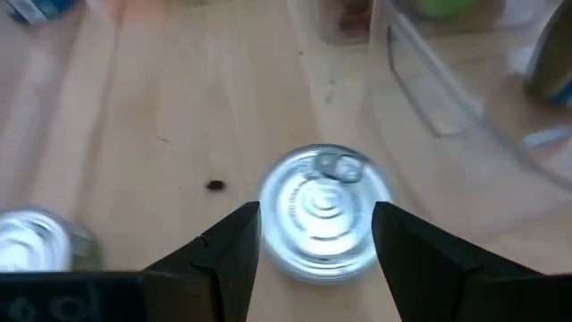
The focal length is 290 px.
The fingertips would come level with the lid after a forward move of 50 millimeters.
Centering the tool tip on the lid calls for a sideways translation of 12 millimeters to the right.
